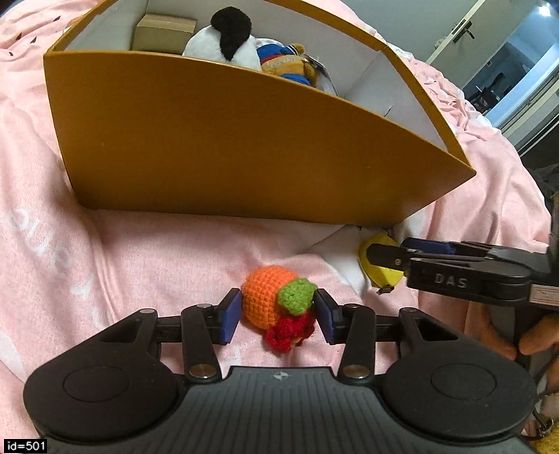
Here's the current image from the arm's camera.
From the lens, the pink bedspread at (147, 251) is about 14.6 cm away.
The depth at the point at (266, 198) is 17.4 cm.
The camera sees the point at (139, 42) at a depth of 17.6 cm.
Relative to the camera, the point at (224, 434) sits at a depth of 4.0 cm.
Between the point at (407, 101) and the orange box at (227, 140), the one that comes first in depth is the orange box at (227, 140).
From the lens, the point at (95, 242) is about 13.0 cm away.
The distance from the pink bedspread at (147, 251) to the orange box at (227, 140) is 8.5 cm.
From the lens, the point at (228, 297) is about 12.9 cm away.
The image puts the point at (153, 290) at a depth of 13.8 cm.
